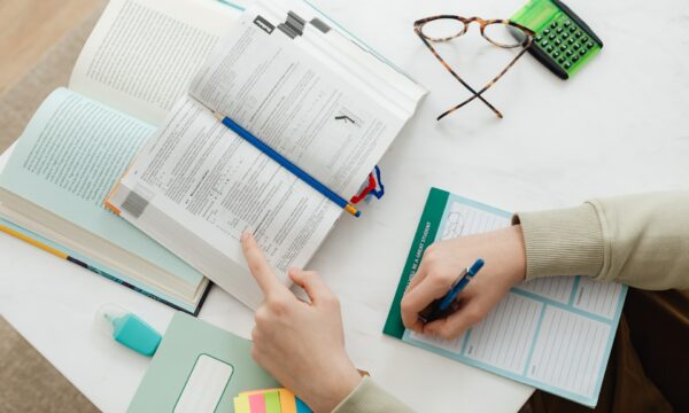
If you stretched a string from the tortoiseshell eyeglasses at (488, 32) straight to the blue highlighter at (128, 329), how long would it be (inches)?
22 inches.
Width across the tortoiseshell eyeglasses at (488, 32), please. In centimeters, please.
13 centimeters.
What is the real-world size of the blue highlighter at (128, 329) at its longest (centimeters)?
8 centimeters.
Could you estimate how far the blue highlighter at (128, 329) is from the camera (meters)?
1.11 meters.
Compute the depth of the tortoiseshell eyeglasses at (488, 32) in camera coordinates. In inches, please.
47 inches.
